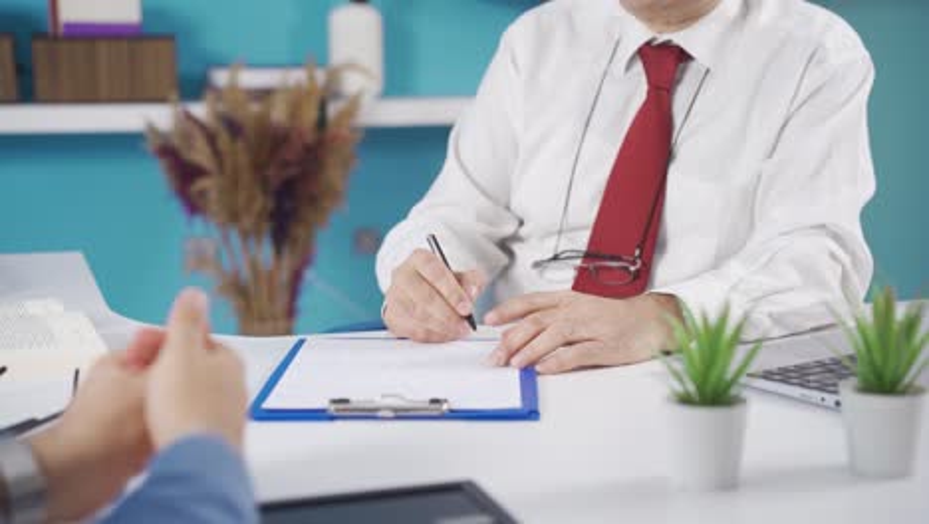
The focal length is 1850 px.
Could you tell me the width of the white ceramic pot seen at column 705, row 445, in metres? Answer: 0.06
Please report the distance between the lens and the white ceramic pot seen at column 705, row 445. I need it in metres. Answer: 1.31
Need to know how long the clipboard clip seen at column 388, row 407 is before moving on. I need it in metres. Answer: 0.09
